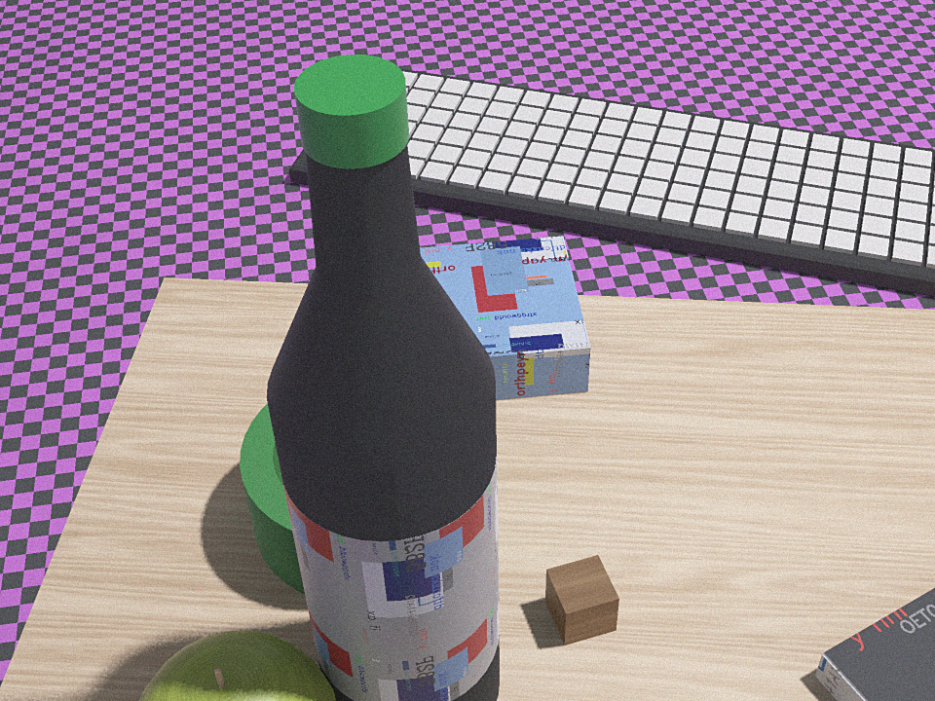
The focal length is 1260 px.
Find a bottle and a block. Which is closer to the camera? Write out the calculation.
Bottle: at (385, 418), depth ≈ 38.4 cm
Block: at (581, 600), depth ≈ 54.6 cm
Compare the depths: 38.4 < 54.6
Closer: bottle
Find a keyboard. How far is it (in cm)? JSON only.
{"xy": [673, 180], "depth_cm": 77.8}
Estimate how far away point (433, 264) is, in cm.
69.5
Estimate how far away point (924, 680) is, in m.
0.521
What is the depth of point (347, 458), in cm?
39.0
